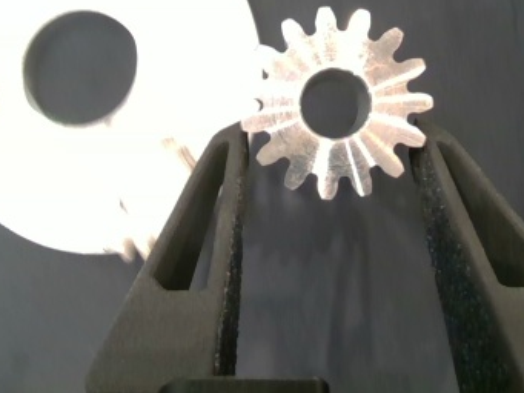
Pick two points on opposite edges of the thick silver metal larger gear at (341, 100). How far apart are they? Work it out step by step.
Real size ≈ 3.9 cm
Endpoints: (318, 187), (365, 11)
Size in pixels = √((365 - 318)² + (187 - 11)²) = 182 px
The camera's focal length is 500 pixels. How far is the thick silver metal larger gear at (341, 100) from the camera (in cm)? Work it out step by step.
Distance = focal length × real size / size in pixels = 500 × 3.9 / 182 = 10.7 cm
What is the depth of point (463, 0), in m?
0.176
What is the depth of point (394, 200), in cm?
18.6
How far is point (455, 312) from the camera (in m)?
0.089
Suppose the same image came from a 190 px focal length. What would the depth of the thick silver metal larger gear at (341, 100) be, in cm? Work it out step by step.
Distance = focal length × real size / size in pixels = 190 × 3.9 / 182 = 4.1 cm
